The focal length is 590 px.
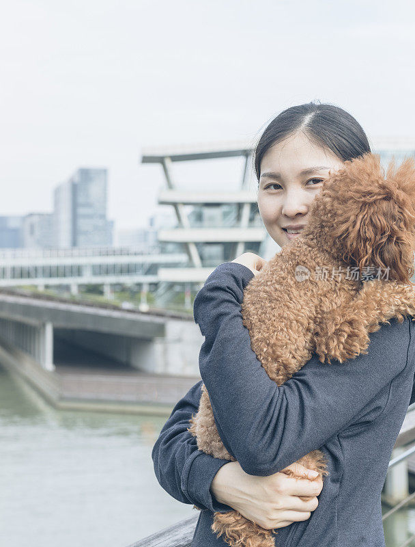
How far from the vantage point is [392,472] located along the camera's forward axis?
2.14 metres

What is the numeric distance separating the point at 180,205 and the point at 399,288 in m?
29.1

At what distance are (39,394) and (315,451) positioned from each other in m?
18.1

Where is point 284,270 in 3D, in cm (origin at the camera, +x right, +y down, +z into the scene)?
(15, -1, 113)

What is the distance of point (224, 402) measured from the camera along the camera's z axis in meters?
1.04

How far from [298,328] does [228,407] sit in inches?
7.6

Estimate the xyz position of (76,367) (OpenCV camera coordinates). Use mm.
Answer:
(-4603, 3305, 20797)

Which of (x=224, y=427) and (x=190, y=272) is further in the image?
(x=190, y=272)

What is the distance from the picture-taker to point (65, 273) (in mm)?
42156

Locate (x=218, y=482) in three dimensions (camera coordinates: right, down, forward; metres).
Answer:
(0.02, 0.41, 1.15)

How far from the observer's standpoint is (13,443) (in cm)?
1251

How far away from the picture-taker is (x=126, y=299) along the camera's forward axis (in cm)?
3559

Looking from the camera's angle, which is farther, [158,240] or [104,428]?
[158,240]

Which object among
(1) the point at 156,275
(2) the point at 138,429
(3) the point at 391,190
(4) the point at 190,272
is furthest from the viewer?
(1) the point at 156,275

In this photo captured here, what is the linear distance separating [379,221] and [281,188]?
1.27ft

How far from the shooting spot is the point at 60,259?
137ft

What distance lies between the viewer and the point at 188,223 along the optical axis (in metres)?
30.8

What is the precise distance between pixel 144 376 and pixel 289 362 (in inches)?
705

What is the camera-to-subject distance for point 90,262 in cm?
4206

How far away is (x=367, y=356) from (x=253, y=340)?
0.69ft

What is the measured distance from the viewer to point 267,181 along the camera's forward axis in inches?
54.8

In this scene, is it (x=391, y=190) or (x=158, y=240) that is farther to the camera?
(x=158, y=240)

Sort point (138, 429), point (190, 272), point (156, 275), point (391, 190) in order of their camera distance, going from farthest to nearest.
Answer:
point (156, 275)
point (190, 272)
point (138, 429)
point (391, 190)
